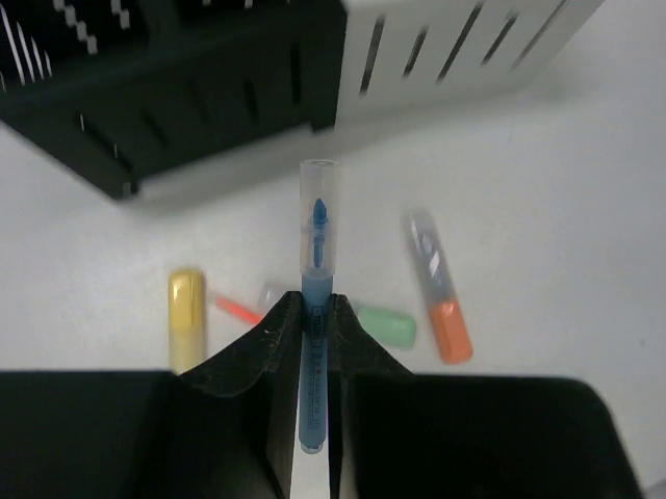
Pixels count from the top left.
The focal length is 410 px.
When the spot at pixel (186, 107) and the spot at pixel (410, 309) are compared by camera distance, the farther is the spot at pixel (410, 309).
In this image, the depth of the spot at pixel (316, 355) is roughly 13.7 cm.
Of the spot at pixel (151, 345) and the spot at pixel (87, 82), the more remote from the camera is the spot at pixel (151, 345).
